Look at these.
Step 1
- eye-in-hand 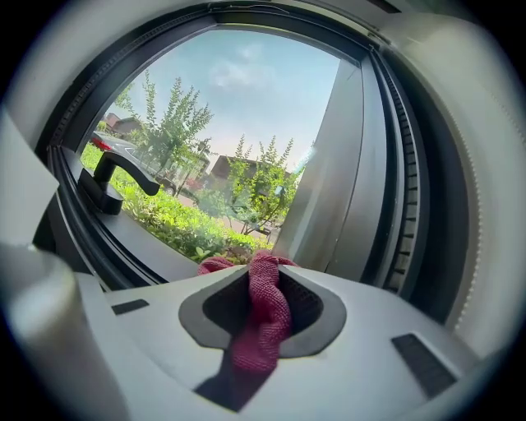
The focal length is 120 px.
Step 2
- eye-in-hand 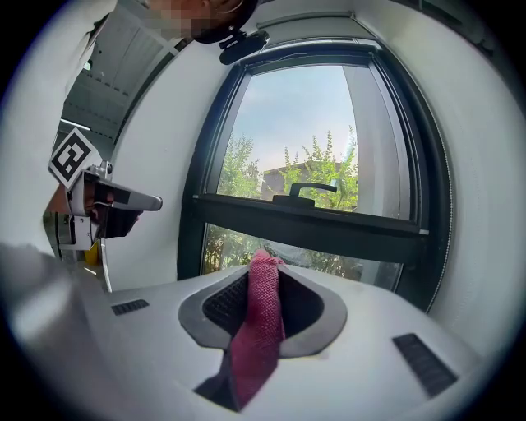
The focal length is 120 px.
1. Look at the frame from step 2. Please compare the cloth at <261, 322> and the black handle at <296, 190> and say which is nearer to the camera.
the cloth
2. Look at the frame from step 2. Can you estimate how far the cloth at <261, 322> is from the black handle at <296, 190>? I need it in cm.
about 31.2cm
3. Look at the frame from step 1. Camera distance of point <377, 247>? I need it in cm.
about 8.8cm
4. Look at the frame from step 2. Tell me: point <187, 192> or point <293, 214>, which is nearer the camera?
point <293, 214>
